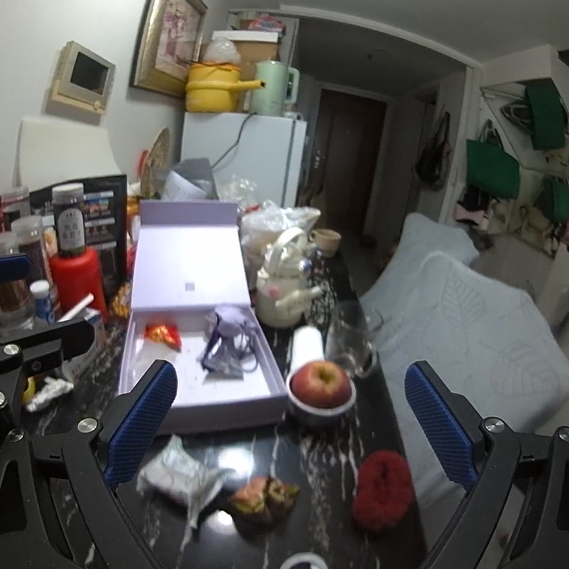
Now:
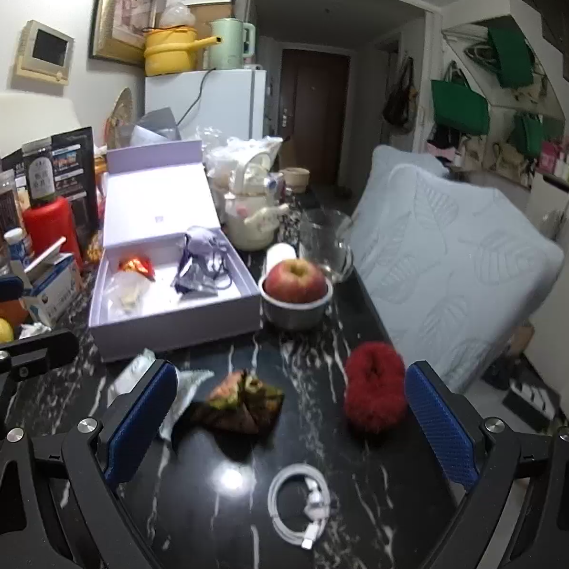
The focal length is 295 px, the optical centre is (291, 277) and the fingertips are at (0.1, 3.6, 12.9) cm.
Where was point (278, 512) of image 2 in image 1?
out of view
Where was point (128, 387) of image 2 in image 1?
[159, 478]
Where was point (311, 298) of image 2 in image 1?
[335, 404]
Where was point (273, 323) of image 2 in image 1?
[295, 417]
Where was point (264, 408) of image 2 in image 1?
[282, 507]
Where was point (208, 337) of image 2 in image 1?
[232, 424]
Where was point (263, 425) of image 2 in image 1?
[278, 519]
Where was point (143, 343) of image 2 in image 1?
[169, 425]
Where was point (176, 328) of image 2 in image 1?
[203, 416]
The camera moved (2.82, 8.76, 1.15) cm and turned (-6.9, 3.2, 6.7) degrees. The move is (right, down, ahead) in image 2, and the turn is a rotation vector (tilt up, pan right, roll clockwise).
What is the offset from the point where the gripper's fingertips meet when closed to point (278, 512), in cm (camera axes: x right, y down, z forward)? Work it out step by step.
Match in image 1: out of view, so can't triangulate
Estimated depth ~ 19.0 cm
Right of the camera ~ -1.1 cm
Down from the camera ~ 19.8 cm
Offset = (right, down, depth) - fingertips = (-1.1, 19.8, 19.0) - (0.1, 3.6, 12.9) = (-1.2, 16.2, 6.1) cm
Between the fingers? no
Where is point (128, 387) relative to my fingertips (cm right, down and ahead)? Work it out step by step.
Match in image 1: (159, 478)
Lens distortion: too large to triangulate
Estimated depth ~ 23.2 cm
Right of the camera ~ -15.3 cm
Down from the camera ~ 10.3 cm
Offset = (right, down, depth) - fingertips = (-15.3, 10.3, 23.2) - (0.1, 3.6, 12.9) = (-15.4, 6.7, 10.3) cm
Between the fingers? no
